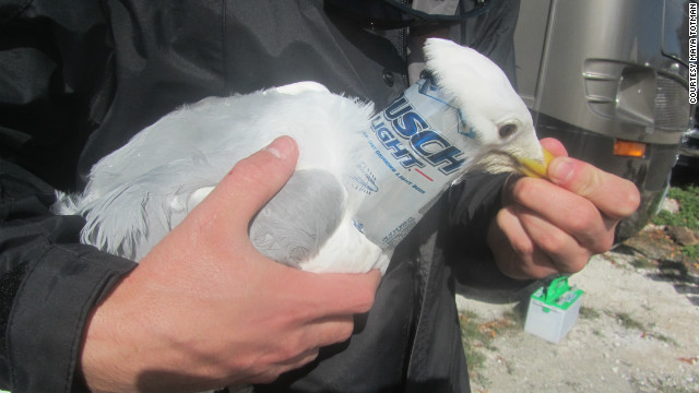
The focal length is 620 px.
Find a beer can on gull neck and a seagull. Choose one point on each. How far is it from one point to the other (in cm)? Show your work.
Beer can on gull neck: pixel (407, 162), depth ≈ 40.0 cm
Seagull: pixel (329, 174), depth ≈ 42.6 cm
Gap across the image ≈ 5.2 cm
Depth gap = 42.6 - 40.0 = 2.6 cm
Distance = √(gap across the image² + depth gap²) = √(5.2² + 2.6²) = 5.8 cm
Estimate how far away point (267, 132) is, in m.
0.432
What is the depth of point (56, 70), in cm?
40.5
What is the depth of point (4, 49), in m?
0.381
